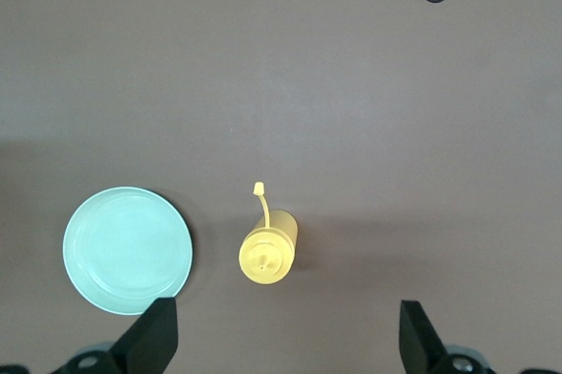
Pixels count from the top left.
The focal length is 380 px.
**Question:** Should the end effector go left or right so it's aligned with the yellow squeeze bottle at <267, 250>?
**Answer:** Relative to the end effector, the yellow squeeze bottle at <267, 250> falls on the left.

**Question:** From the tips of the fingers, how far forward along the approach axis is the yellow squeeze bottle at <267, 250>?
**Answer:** Along the gripper's pointing direction, the yellow squeeze bottle at <267, 250> lies ahead of the fingertips by 10.2 inches.

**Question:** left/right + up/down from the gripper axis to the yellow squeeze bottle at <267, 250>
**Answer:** In the tool frame, pointing the fingers straight at the yellow squeeze bottle at <267, 250> calls for a shift of 1.6 inches to the left and 2.3 inches down.

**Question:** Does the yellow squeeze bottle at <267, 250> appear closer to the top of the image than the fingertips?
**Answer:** Yes.

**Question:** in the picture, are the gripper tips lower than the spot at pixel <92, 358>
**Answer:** No.

